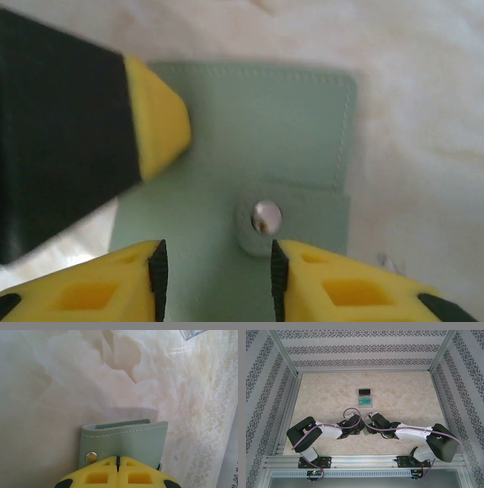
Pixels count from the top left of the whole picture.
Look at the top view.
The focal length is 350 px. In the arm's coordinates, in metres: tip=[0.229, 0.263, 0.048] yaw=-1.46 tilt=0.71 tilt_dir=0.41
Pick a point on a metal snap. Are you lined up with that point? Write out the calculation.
Metal snap: pixel (267, 217)
Where the gripper would land if lowered vertically: (240, 246)
Offset right in the picture ≈ 0.010 m
Offset up in the picture ≈ 0.010 m
Picture right, in the arm's axes = (cos(yaw), sin(yaw)) = (cos(-1.46), sin(-1.46)) = (0.111, -0.994)
Picture up, in the arm's axes = (-sin(yaw), cos(yaw)) = (0.994, 0.111)
Move = offset right * picture right + offset up * picture up = 0.010 * (0.111, -0.994) + 0.010 * (0.994, 0.111) = (0.011, -0.009) m
Target = tip + move = (0.229, 0.263) + (0.011, -0.009) = (0.240, 0.254) m
Distance to move = sqrt(0.011^2 + (-0.009)^2) = 0.014 m
Lined up (within 0.02 m)? 0.014 < 0.02, so yes
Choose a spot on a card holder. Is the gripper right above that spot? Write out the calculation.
Card holder: pixel (280, 121)
Where the gripper would land if lowered vertically: (240, 246)
Offset right in the picture ≈ 0.016 m
Offset up in the picture ≈ 0.044 m
Picture right, in the arm's axes = (cos(yaw), sin(yaw)) = (cos(-1.46), sin(-1.46)) = (0.111, -0.994)
Picture up, in the arm's axes = (-sin(yaw), cos(yaw)) = (0.994, 0.111)
Move = offset right * picture right + offset up * picture up = 0.016 * (0.111, -0.994) + 0.044 * (0.994, 0.111) = (0.046, -0.011) m
Target = tip + move = (0.229, 0.263) + (0.046, -0.011) = (0.275, 0.252) m
Distance to move = sqrt(0.046^2 + (-0.011)^2) = 0.047 m
Lined up (within 0.02 m)? 0.047 >= 0.02, so no
